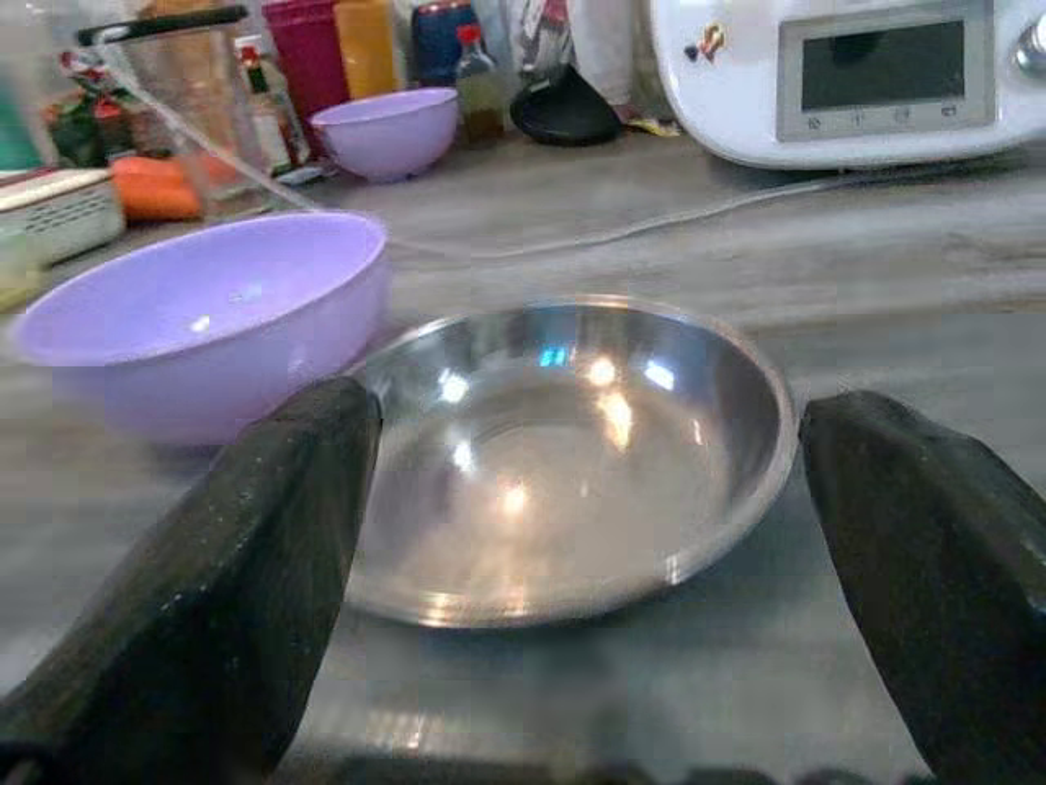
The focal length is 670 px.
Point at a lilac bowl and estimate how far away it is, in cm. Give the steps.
Pixel: (383, 138)
Opposite edges: (329, 149), (456, 124)
Apparent size = sqrt((456 - 329)^2 + (149 - 124)^2) = 129 px
True size: about 11.5 cm
Depth = focal length * true size / apparent size = 670 * 11.5 / 129 = 59.7 cm
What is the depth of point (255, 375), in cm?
21.5
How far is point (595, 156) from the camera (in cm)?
56.2
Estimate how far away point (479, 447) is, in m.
0.227
